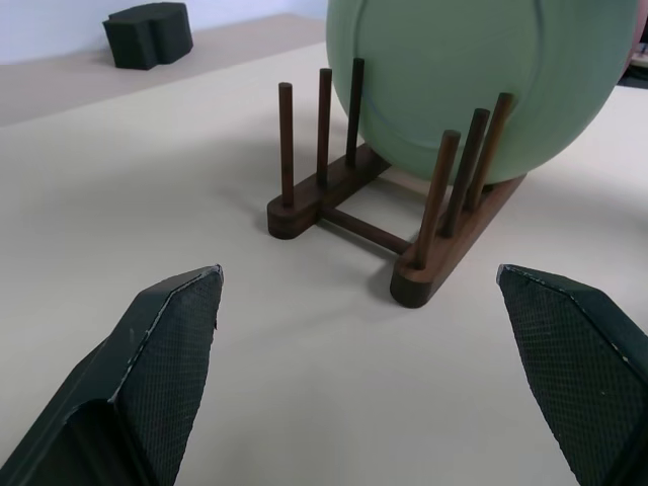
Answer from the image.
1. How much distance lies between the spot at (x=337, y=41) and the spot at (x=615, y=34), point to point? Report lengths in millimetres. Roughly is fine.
Just about 160 millimetres.
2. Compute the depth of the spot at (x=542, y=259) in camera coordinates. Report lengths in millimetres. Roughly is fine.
It's 258 millimetres away.
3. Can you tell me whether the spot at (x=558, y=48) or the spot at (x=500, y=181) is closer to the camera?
The spot at (x=558, y=48) sits closer.
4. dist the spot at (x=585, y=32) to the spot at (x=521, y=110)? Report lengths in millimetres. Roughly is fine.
Around 45 millimetres.
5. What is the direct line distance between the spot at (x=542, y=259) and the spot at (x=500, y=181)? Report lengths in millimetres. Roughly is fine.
Estimated: 59 millimetres.
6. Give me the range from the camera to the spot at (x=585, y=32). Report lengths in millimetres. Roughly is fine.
Roughly 194 millimetres.
